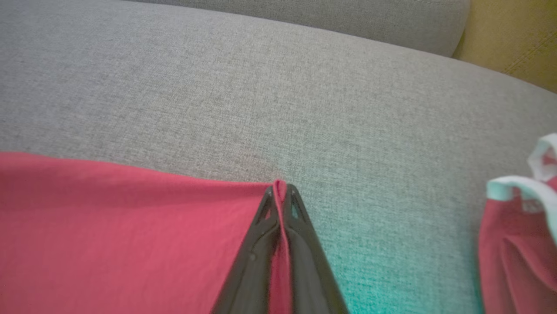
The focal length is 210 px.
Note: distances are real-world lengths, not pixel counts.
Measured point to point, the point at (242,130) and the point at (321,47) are 9.5 cm apart.
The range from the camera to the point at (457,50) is 30.2 cm.
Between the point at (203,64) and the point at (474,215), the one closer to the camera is the point at (474,215).
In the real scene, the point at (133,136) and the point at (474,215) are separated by 17.7 cm, point to point.
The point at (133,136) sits 10.7 cm from the camera.
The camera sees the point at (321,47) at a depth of 15.5 cm.
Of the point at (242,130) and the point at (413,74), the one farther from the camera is the point at (413,74).
